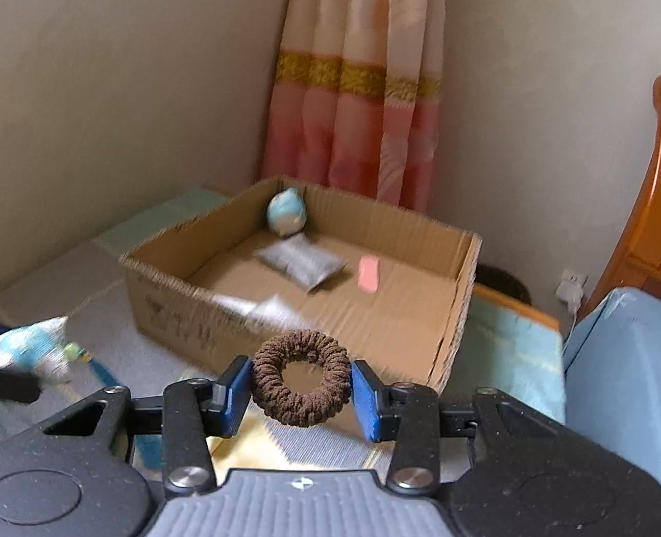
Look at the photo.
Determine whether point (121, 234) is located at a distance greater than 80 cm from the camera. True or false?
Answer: False.
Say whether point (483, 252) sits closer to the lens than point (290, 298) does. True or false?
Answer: False.
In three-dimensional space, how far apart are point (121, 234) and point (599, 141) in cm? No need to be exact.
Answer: 114 cm.
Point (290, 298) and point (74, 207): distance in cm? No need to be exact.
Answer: 31 cm.
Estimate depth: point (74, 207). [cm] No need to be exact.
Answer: 40 cm.
